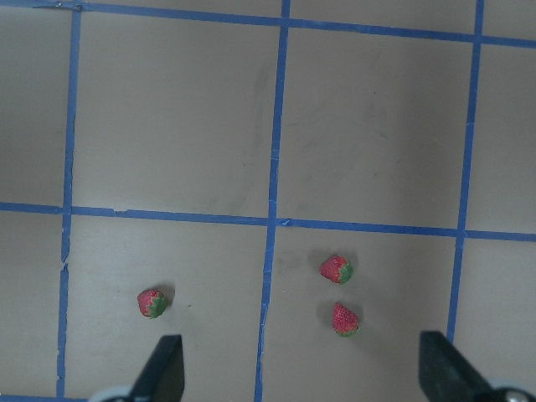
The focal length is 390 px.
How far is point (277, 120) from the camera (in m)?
0.47
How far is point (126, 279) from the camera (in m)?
0.47
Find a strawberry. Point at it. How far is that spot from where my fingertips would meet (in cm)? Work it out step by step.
Where the fingertips would meet: pixel (298, 342), depth ~ 16.0 cm
Strawberry: pixel (337, 268), depth ~ 45.5 cm
Forward = object depth - fingertip depth = 45.5 - 16.0 = 29.5 cm
Right of the fingertips ~ 6.8 cm
Down from the fingertips ~ 2.0 cm
Straight-line distance = sqrt(forward**2 + right**2 + down**2) = sqrt(29.5**2 + 6.8**2 + 2.0**2) = 30.3 cm
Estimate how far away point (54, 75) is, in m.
0.45
